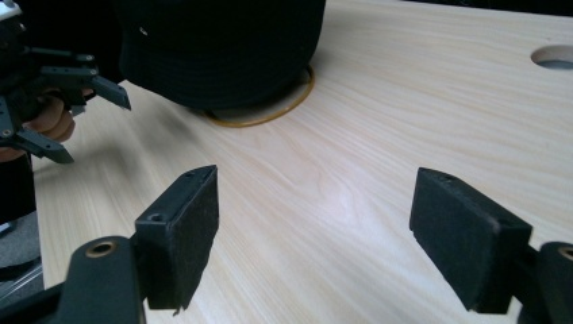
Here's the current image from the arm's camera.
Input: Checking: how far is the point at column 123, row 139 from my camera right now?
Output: Maybe 415 millimeters.
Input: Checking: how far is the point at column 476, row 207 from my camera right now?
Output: Maybe 72 millimeters.
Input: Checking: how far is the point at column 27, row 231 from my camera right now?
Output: Maybe 1270 millimeters.
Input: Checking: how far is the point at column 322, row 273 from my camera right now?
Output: Maybe 216 millimeters.
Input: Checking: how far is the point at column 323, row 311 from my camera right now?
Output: Maybe 198 millimeters.
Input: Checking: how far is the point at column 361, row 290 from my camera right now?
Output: Maybe 201 millimeters.
